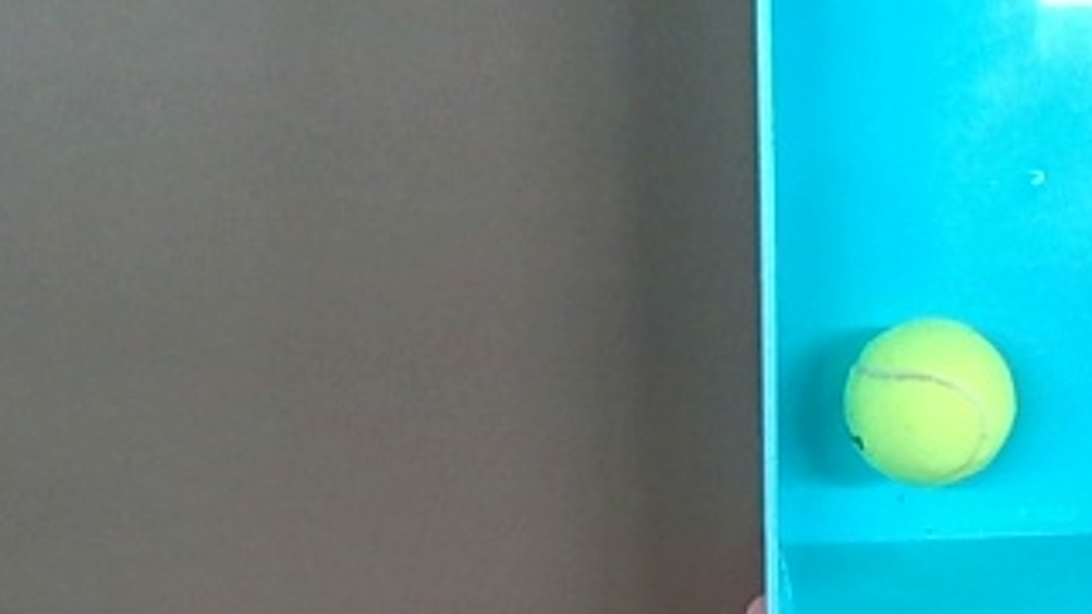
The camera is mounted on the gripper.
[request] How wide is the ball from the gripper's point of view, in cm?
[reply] ~6.6 cm
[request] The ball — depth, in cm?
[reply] ~49.6 cm
